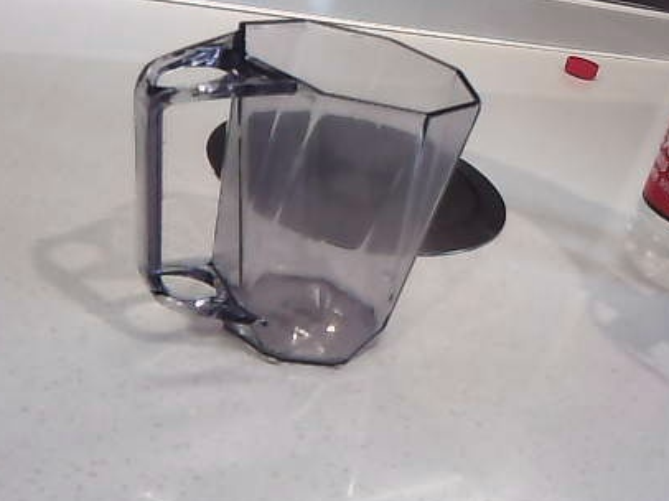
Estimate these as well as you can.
Let me know the depth of the table located at (x=46, y=435). Answer in cm.
Answer:
around 21.7 cm
What's the as-the-crow-flies distance from the spot at pixel (x=188, y=78) to the spot at pixel (x=252, y=386)? Answer in cm.
Answer:
around 10.1 cm
Going by depth from the camera, is the spot at pixel (x=132, y=394) the nearer one relative to the spot at pixel (x=570, y=282)? (yes/no)
Answer:
yes
Distance of the table located at (x=46, y=435) relative to the spot at pixel (x=570, y=282)? Answer in cm.
Answer:
around 25.2 cm
Determine whether the spot at pixel (x=345, y=426) is positioned at a distance of less than 10 cm from the camera. (yes/no)
Answer:
no
When you look at this photo, can you tell me which of the two, the spot at pixel (x=188, y=78) or the spot at pixel (x=252, y=386), is positioned farther away from the camera that took it?
Answer:
the spot at pixel (x=252, y=386)
Compute the depth of the spot at pixel (x=290, y=292) in camera coordinates. Answer in cm.
Answer:
around 25.8 cm
